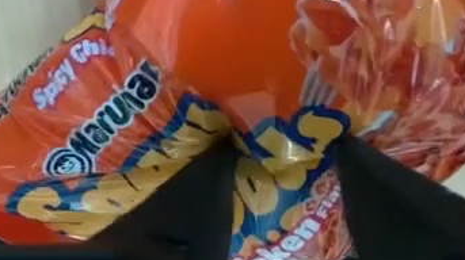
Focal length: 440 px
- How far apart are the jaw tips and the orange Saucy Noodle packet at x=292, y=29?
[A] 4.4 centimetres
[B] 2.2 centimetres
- A
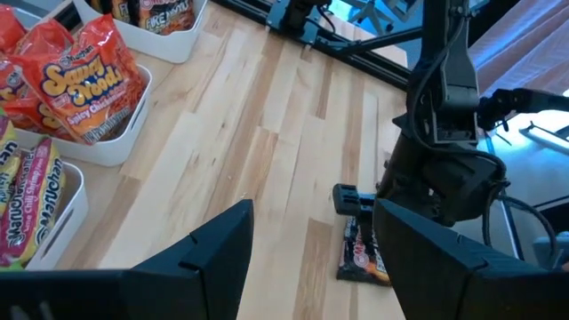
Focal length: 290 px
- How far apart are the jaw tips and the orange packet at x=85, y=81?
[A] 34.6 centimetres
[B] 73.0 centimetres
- A
